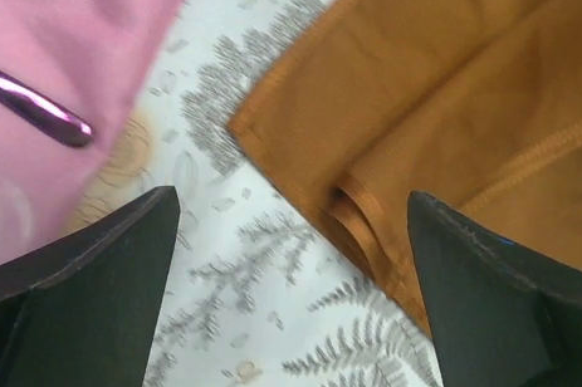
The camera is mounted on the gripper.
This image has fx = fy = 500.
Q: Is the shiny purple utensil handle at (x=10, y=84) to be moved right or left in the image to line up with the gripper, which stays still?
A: right
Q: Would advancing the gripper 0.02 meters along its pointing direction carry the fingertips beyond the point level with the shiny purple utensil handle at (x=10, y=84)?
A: No.
